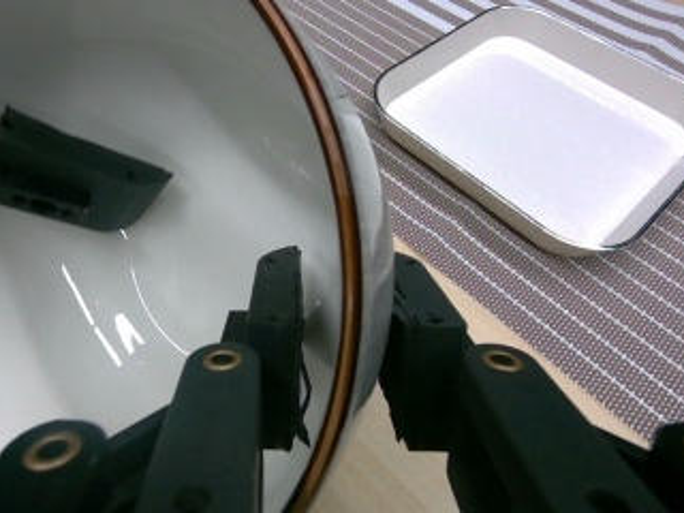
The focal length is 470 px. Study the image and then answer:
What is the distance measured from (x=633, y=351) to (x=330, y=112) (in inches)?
7.80

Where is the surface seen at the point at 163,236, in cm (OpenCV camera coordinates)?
(-5.4, -0.6, 13.6)

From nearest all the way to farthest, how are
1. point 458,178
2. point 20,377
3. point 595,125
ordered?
point 20,377 < point 458,178 < point 595,125

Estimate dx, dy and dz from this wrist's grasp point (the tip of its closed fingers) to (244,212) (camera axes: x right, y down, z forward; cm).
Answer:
(-2.3, -1.8, 0.7)

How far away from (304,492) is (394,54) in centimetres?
29.3

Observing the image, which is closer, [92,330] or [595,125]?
[92,330]

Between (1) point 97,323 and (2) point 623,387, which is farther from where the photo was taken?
(2) point 623,387

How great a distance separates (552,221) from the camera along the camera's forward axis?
0.243 meters

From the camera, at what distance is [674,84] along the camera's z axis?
0.932 ft

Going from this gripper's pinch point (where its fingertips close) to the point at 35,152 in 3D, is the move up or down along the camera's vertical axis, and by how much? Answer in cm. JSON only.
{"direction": "up", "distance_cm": 2.6}

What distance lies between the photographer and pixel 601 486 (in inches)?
1.86

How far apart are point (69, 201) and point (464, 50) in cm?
28.1

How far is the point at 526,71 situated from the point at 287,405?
0.990 feet

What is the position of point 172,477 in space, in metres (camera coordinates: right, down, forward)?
(-0.017, 0.022, 0.045)

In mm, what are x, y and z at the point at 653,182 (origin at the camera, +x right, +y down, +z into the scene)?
(164, -39, 262)

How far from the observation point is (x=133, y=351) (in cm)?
14.6

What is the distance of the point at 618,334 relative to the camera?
8.43 inches

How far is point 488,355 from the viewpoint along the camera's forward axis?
6.9cm

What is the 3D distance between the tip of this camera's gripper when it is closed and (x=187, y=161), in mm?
51

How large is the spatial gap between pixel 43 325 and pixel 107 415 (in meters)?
0.036

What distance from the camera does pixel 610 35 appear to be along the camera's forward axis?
1.107 feet

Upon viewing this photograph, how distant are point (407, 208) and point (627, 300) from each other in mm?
107

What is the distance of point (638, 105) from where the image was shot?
296 millimetres

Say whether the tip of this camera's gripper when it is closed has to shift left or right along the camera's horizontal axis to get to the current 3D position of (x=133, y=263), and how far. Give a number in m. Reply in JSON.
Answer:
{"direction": "left", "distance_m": 0.064}

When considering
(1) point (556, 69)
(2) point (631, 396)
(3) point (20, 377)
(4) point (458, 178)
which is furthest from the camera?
(1) point (556, 69)

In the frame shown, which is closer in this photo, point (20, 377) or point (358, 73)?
point (20, 377)

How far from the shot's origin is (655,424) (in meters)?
0.194
